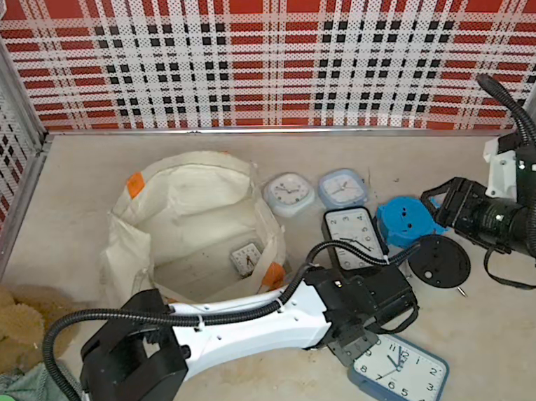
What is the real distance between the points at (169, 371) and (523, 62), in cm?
103.8
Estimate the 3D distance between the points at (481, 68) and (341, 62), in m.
0.314
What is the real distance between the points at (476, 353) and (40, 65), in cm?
104.8
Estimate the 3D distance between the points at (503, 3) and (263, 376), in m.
0.845
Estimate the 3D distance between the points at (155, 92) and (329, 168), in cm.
44.0
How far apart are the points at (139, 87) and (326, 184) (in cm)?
48.7
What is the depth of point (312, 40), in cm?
109.5
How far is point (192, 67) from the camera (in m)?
1.147
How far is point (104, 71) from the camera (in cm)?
114.2
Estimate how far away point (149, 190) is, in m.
0.879
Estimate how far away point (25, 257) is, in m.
1.029
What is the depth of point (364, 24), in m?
1.065
